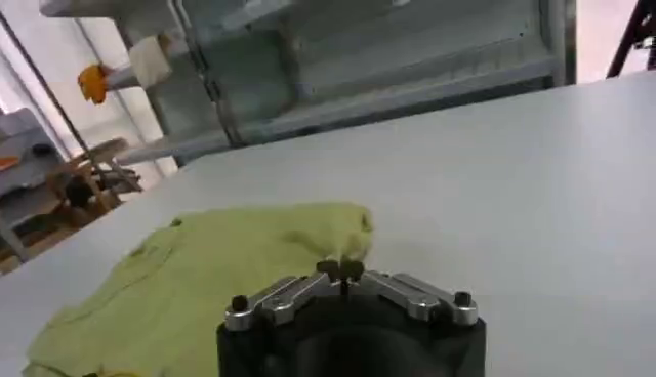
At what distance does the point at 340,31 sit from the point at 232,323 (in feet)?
4.43

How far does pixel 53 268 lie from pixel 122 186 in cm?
229.2

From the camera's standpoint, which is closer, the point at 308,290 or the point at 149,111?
the point at 308,290

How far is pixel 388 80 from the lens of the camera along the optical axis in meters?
1.16

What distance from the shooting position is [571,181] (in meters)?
0.25

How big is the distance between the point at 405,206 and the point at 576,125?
0.632ft

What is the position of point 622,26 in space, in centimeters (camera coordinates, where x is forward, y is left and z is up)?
(99.3, -85.7, 49.8)

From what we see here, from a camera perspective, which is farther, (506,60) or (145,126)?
(145,126)

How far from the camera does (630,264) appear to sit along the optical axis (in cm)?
17.4

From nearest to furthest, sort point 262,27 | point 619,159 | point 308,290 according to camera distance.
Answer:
point 308,290 → point 619,159 → point 262,27

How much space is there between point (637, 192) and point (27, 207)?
3804mm

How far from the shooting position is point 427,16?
116.0cm

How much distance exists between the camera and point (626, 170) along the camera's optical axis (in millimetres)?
242

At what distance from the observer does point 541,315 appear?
165 mm

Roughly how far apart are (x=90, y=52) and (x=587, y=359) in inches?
116.12

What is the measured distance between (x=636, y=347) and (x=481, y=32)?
1210 millimetres

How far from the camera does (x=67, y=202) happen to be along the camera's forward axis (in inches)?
96.28

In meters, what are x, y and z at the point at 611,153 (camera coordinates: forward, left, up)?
(0.268, -0.223, 0.033)

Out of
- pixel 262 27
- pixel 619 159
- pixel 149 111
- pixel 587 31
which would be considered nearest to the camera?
pixel 619 159

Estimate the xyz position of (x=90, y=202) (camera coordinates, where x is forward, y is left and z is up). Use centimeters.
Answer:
(239.8, 172.0, -5.1)

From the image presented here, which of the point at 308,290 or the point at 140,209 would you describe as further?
the point at 140,209

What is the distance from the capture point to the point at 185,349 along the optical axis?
0.21m

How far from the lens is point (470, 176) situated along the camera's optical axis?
0.31 m
